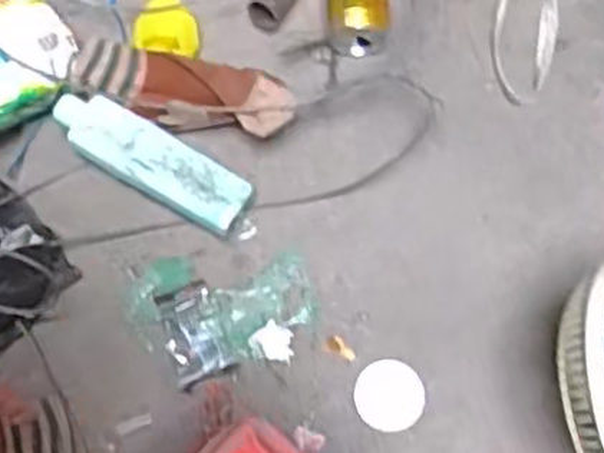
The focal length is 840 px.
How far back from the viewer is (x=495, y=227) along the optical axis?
809 millimetres

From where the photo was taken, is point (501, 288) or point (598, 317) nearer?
point (598, 317)

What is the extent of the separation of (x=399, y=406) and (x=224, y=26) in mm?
441

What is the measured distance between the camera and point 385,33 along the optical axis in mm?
866

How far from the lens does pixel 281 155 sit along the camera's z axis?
84.7 cm

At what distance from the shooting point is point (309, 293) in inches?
31.50

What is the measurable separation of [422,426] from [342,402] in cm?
7.5

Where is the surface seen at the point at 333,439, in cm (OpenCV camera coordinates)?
(2.8, 19.0, 74.8)

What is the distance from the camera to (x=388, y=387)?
76.1cm

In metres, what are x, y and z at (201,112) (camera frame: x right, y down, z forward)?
(-0.098, -0.111, 0.819)

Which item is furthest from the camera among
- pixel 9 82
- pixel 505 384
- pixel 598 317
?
pixel 9 82

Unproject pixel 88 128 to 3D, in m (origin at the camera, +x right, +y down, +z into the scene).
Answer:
(-0.206, -0.095, 0.810)

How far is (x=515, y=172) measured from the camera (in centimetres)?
82.8

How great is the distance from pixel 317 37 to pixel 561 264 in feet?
1.082

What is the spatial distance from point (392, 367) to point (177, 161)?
27.9cm

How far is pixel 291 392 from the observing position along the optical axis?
0.765 meters

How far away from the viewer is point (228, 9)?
89.8 centimetres

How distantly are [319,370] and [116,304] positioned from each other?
0.671 ft

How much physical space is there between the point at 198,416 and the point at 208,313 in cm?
9.6

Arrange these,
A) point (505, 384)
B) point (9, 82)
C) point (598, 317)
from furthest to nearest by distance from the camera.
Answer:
point (9, 82), point (505, 384), point (598, 317)

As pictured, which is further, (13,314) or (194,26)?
(194,26)

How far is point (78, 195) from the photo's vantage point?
84.3 centimetres
